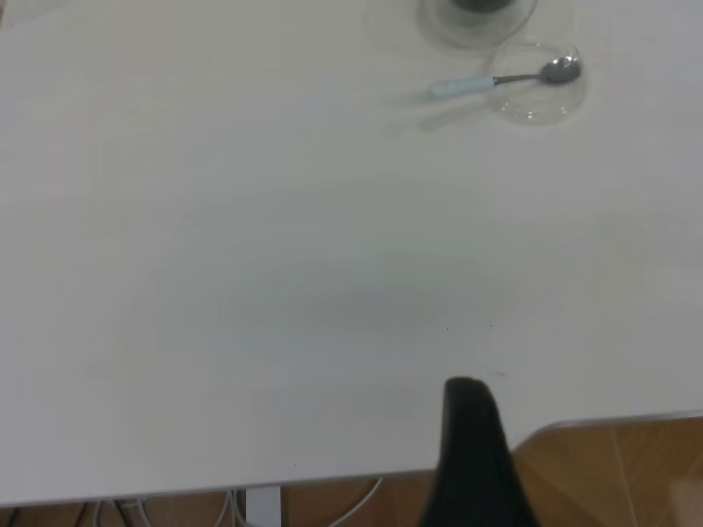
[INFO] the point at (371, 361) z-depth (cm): 48
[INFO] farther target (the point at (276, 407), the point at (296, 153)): point at (296, 153)
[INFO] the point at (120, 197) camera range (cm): 55
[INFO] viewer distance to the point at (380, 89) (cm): 59
